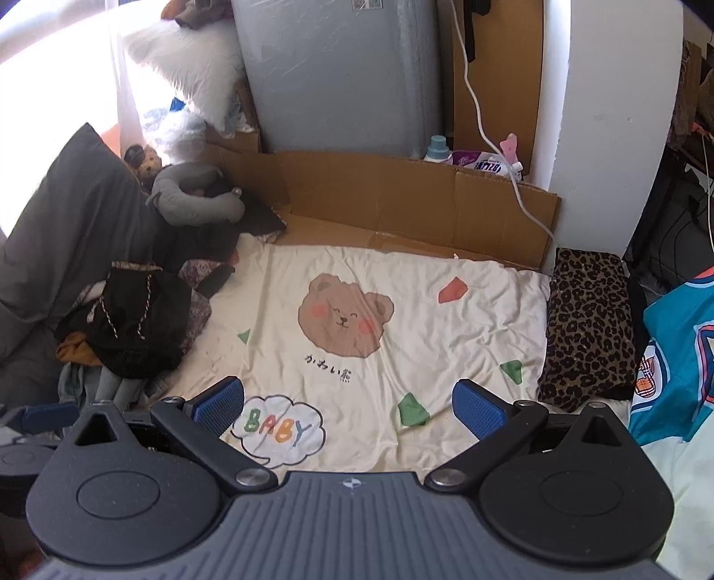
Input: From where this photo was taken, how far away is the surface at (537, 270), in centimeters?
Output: Approx. 73.8 centimetres
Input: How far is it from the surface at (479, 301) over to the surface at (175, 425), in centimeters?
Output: Approx. 69.0 centimetres
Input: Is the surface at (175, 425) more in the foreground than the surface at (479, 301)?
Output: Yes
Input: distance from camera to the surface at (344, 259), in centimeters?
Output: Approx. 82.5 centimetres
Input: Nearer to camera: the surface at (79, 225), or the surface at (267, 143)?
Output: The surface at (79, 225)
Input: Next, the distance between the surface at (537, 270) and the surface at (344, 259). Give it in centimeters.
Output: Approx. 49.2 centimetres
